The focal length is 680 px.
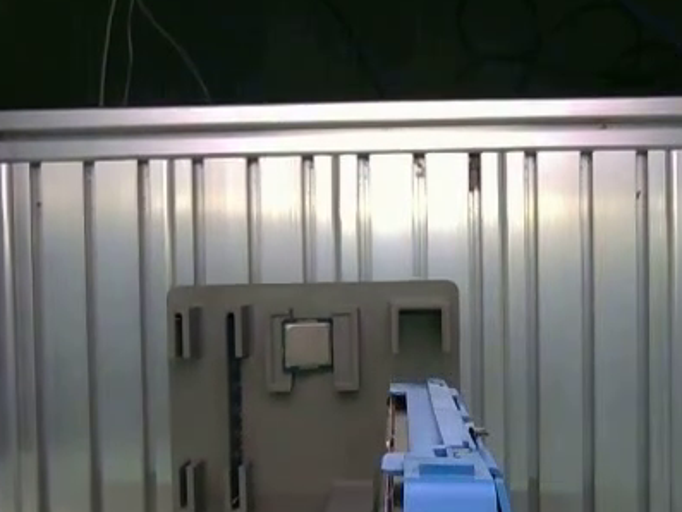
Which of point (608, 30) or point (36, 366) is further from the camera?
point (608, 30)

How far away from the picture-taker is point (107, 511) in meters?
0.503

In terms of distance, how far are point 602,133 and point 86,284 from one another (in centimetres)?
38.9

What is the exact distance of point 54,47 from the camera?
1387 millimetres

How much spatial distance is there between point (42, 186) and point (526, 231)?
354mm

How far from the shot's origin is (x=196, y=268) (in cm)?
50.5

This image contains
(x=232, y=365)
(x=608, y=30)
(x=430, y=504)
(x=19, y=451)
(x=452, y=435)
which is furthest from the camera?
(x=608, y=30)

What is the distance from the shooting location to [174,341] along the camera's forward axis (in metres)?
0.473

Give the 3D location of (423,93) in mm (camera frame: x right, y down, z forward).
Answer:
(158, -307, 1308)

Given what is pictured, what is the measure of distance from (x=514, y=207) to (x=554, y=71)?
35.70 inches

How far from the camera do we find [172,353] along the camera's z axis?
472 millimetres

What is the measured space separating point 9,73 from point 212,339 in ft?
3.724

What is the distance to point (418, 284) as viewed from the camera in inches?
18.94

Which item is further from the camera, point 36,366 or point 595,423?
point 36,366

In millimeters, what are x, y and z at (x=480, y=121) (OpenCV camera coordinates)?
(100, -96, 490)

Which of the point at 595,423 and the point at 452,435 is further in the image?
the point at 595,423

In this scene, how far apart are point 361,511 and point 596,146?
302 mm

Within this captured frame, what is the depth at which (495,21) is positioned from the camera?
1299 millimetres

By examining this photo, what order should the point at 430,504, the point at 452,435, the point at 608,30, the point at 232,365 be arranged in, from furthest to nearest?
the point at 608,30, the point at 232,365, the point at 452,435, the point at 430,504

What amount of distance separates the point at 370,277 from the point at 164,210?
0.516 feet

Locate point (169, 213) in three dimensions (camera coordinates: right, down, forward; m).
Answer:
(-0.124, -0.030, 0.510)

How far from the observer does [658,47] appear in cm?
127.7

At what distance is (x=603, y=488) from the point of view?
18.51 inches
